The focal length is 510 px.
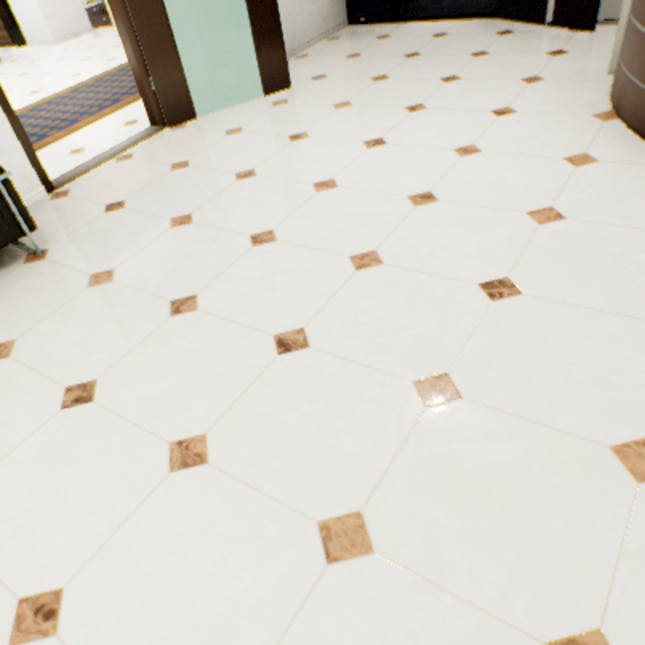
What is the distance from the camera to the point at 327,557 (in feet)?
5.36

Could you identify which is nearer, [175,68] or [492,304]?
[492,304]

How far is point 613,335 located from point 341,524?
1.43 metres

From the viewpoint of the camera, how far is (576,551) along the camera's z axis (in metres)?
1.56

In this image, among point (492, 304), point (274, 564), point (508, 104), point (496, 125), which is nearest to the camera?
point (274, 564)

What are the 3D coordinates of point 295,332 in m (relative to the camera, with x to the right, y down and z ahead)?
(-0.14, 0.06, 2.55)

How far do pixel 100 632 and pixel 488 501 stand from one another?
1342mm

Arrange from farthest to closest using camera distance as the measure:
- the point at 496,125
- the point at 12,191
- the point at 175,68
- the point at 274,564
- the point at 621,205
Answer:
1. the point at 175,68
2. the point at 496,125
3. the point at 12,191
4. the point at 621,205
5. the point at 274,564

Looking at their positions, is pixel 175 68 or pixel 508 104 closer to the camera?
pixel 508 104

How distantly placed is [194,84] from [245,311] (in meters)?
3.85

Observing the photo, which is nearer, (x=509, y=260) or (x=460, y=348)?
(x=460, y=348)

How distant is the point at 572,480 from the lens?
1.74m

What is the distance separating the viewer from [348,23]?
7.61 m

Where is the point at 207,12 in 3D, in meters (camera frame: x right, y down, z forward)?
(-1.20, -3.17, 5.51)

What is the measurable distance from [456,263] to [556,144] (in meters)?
1.57

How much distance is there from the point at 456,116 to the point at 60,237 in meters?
3.29

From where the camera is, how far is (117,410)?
2292 mm

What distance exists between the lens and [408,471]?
1.85 m

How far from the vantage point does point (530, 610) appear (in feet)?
4.73

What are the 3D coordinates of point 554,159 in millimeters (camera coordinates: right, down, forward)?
(1527, -1061, 3577)

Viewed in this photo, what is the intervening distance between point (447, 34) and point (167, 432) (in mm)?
6131

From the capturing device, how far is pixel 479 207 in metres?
3.24

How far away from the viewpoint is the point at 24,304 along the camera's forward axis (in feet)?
10.2
